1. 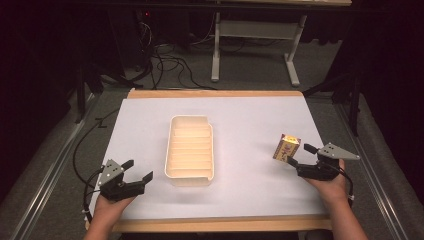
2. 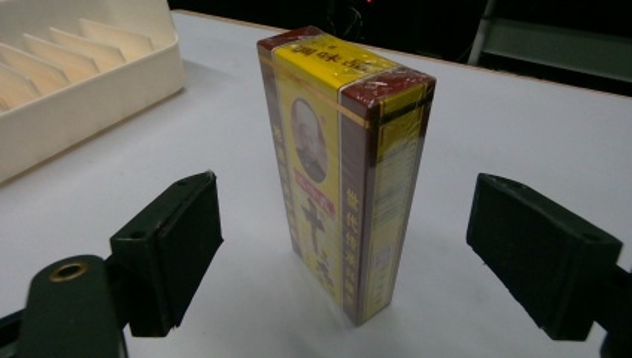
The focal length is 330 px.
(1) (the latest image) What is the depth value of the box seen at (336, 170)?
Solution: 10.8 cm
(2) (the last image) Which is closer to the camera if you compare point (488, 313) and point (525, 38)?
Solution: point (488, 313)
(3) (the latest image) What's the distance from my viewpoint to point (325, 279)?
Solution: 16.5 cm
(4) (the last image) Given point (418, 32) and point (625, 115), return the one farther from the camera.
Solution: point (418, 32)
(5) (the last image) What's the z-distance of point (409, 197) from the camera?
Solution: 11.5 cm
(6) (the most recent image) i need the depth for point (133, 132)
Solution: 29.3 cm
